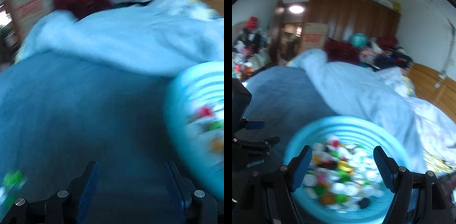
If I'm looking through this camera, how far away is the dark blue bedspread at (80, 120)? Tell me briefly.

14.7 inches, roughly.

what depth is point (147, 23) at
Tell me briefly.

It's about 27.6 inches away.

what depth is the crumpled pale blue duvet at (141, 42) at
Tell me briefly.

Roughly 21.5 inches.

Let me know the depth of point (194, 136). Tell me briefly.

Its depth is about 9.2 inches.

